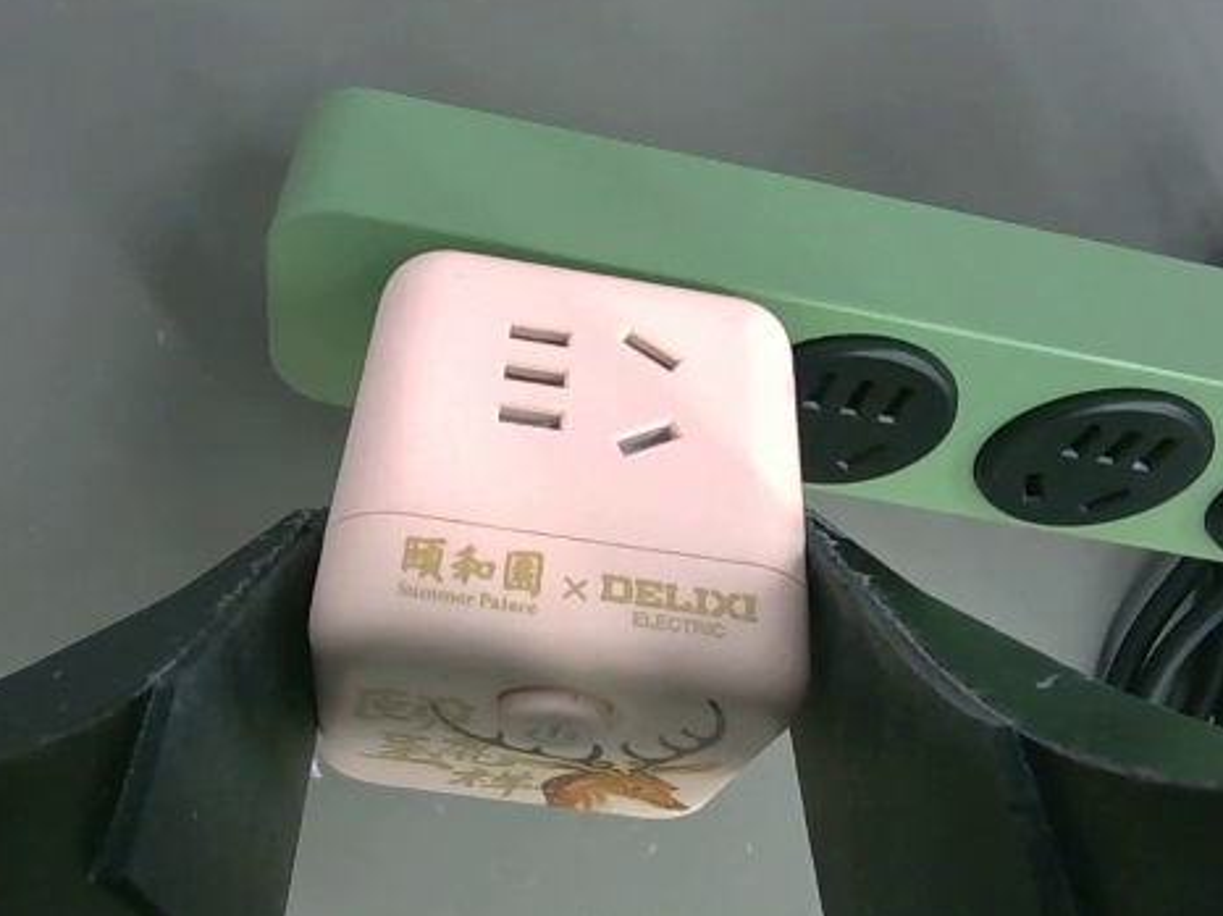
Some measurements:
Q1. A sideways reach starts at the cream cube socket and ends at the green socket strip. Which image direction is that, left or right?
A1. right

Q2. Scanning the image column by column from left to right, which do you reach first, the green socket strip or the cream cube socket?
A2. the cream cube socket

